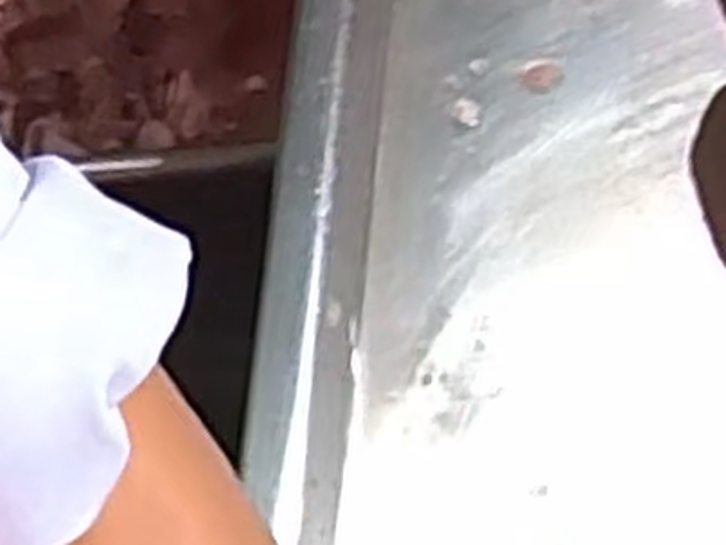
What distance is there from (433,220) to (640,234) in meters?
0.093

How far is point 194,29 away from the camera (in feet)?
4.522

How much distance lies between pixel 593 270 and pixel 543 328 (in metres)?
0.036

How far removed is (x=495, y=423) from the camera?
60.5cm

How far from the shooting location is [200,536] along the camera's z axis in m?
0.327

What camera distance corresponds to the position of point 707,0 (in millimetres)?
681

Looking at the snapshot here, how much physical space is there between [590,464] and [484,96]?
184 mm

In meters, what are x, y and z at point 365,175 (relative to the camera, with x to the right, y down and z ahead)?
(0.001, -0.044, 0.639)

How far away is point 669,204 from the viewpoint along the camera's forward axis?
2.107ft

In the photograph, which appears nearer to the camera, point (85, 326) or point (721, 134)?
point (85, 326)

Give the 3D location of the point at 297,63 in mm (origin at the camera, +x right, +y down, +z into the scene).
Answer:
(-29, -93, 636)

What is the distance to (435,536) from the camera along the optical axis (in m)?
0.593

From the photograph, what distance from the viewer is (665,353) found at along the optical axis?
61.3 cm

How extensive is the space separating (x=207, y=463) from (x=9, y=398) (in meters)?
0.059

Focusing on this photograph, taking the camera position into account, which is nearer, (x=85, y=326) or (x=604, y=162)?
(x=85, y=326)

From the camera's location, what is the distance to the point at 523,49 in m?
0.672

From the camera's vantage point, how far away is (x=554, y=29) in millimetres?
674

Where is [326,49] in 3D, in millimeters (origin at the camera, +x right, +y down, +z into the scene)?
(-17, -100, 639)

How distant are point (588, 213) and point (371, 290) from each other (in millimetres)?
107

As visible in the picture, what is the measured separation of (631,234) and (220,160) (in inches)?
9.95
